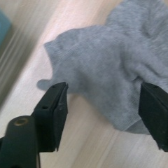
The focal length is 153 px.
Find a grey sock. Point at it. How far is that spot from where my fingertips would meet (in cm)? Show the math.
Where the fingertips would meet: pixel (101, 94), depth ≈ 11.4 cm
Grey sock: pixel (122, 66), depth ≈ 12.8 cm
Forward = object depth − fingertip depth = 12.8 − 11.4 = 1.4 cm
Right of the fingertips ≈ 1.9 cm
Down from the fingertips ≈ -2.2 cm
Total distance = √(forward² + right² + down²) = √(1.4² + 1.9² + (-2.2)²) = 3.2 cm
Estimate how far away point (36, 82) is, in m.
0.14
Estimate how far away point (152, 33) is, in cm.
13.9
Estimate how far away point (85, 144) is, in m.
0.15
